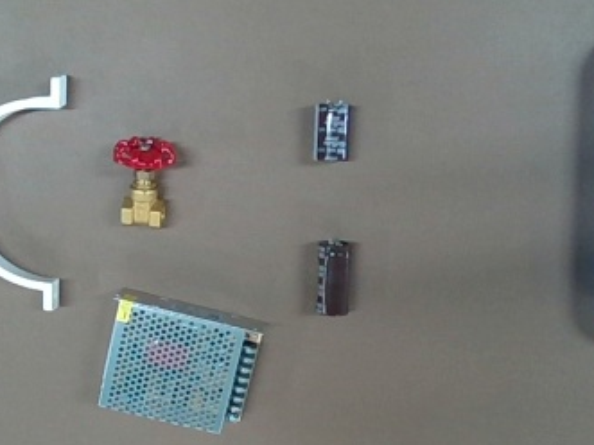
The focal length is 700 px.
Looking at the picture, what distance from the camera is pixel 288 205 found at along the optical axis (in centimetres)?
60.7

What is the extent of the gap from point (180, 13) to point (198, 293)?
23.8 centimetres

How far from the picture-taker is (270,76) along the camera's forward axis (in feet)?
1.938

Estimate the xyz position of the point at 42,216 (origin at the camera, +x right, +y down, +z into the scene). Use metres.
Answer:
(-0.223, -0.006, 0.596)

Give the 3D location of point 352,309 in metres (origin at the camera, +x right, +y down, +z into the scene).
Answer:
(0.049, 0.078, 0.622)

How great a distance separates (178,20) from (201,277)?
0.715 feet

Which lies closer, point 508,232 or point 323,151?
point 323,151

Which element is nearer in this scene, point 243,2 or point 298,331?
point 243,2

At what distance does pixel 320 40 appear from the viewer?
1.933ft

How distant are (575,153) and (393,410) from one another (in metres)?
0.275

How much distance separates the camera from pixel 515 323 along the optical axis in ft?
2.070

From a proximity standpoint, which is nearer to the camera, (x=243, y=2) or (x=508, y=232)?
(x=243, y=2)

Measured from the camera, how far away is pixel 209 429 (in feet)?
1.977

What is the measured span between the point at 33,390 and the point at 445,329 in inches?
14.95

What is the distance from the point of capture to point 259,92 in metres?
0.592

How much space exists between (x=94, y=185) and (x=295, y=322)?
213mm

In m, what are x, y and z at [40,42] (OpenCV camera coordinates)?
(-0.215, -0.151, 0.576)

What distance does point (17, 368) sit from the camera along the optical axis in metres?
0.613

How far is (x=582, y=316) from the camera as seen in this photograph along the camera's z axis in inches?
24.94

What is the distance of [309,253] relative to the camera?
2.012 ft

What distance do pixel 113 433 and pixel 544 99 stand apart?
48.2 cm
